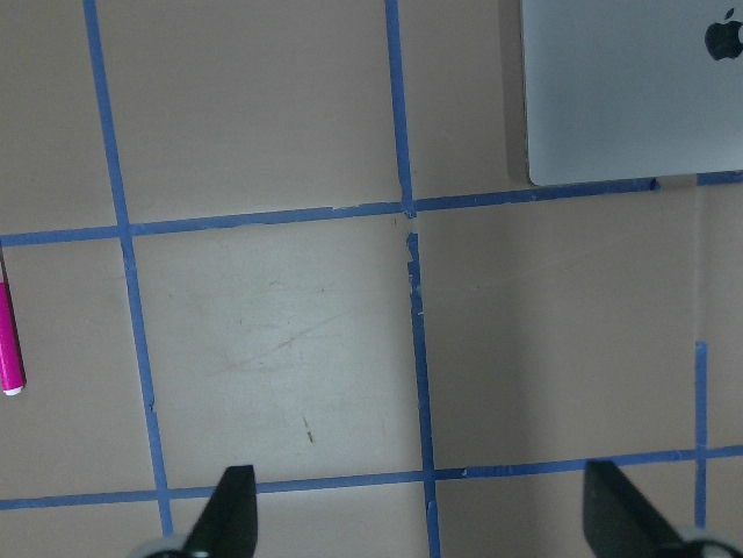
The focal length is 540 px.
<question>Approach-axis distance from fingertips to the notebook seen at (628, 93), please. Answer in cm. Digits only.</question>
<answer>28.8</answer>
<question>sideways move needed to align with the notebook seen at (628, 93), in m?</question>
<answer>right 0.186</answer>
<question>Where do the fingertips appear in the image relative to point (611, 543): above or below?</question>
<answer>above</answer>
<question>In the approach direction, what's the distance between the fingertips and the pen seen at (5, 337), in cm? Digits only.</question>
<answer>29.8</answer>
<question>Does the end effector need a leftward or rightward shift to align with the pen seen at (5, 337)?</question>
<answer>left</answer>
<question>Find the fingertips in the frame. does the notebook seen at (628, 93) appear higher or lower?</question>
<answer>higher</answer>
